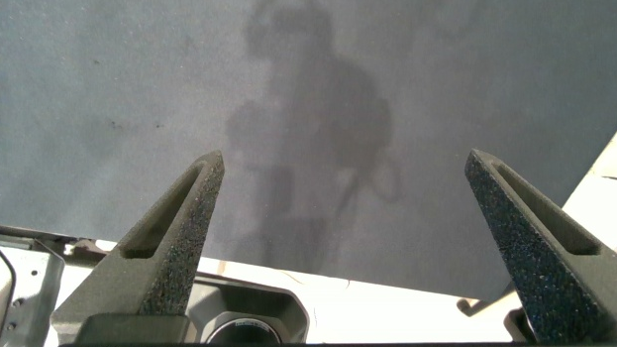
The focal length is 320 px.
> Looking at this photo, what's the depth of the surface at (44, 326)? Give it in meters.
Somewhere near 0.378 meters.
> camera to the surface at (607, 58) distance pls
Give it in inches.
It's about 9.7 inches away.
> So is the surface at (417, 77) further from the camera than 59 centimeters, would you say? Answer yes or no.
no
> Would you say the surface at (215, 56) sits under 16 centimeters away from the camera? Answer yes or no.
no
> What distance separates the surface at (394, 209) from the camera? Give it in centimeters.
Somewhere near 30.0 centimeters.
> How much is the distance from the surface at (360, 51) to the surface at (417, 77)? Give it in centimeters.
I get 4.9 centimeters.
